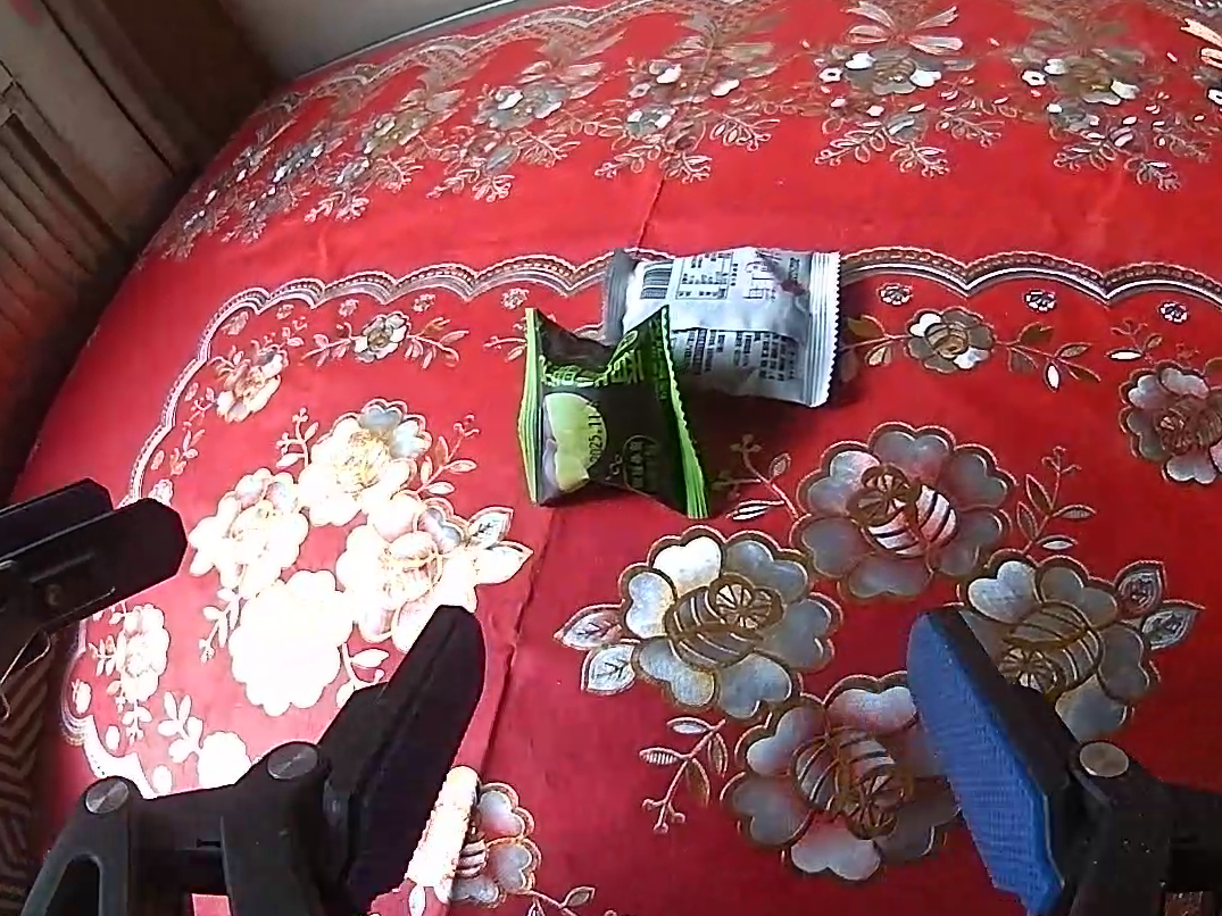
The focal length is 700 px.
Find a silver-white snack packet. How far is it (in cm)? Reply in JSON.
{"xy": [751, 319], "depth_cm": 22.8}
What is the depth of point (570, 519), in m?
0.226
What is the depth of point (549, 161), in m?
0.339
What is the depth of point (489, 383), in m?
0.267
